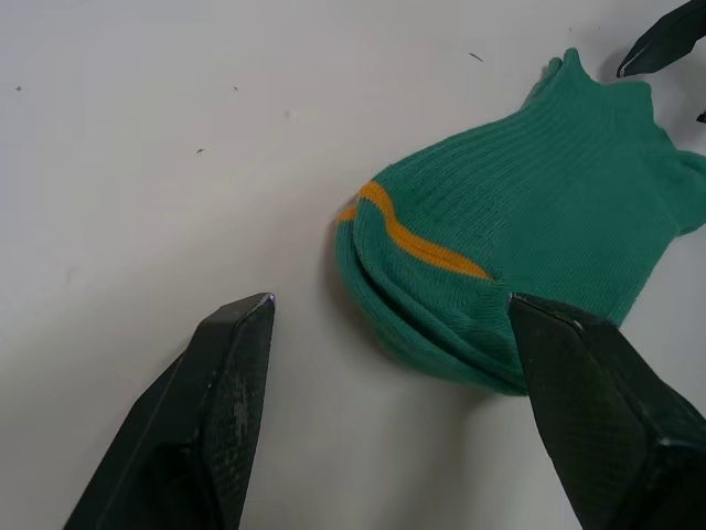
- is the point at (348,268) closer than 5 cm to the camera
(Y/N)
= N
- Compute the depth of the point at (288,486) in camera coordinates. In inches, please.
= 3.4
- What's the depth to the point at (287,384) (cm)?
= 9.7
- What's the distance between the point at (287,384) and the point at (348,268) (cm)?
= 2.9
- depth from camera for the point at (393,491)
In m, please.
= 0.095
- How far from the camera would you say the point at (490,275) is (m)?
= 0.123
